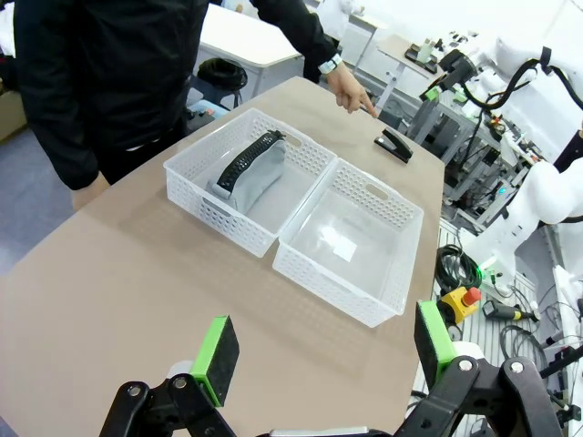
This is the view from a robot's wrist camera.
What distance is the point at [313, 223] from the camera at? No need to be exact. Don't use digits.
Sixty-two centimetres.

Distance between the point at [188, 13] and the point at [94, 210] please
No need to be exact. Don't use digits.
Thirty-eight centimetres.

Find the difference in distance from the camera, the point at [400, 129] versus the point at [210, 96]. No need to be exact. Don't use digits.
Sixty-three centimetres.

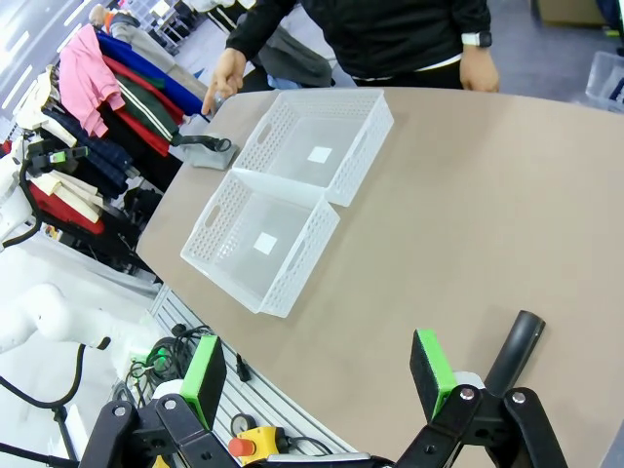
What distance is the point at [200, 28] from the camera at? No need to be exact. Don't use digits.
Five hundred seventy-eight centimetres.

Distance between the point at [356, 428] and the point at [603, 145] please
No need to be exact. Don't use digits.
Fifty-three centimetres.

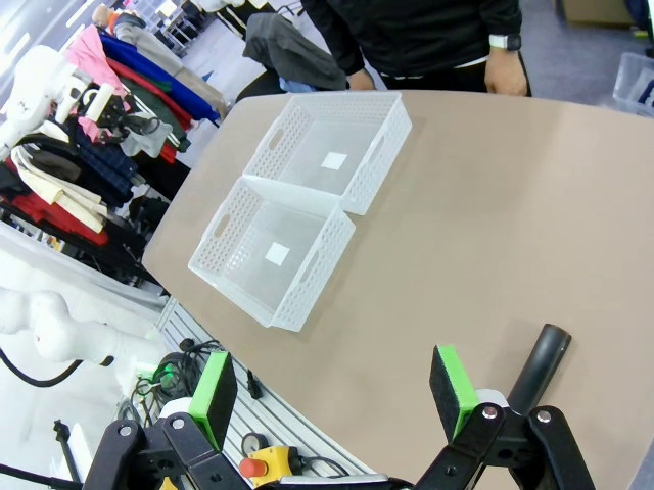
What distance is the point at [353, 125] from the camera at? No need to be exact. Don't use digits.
Seventy-one centimetres.

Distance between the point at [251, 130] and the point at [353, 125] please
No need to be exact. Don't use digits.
Thirty-six centimetres.

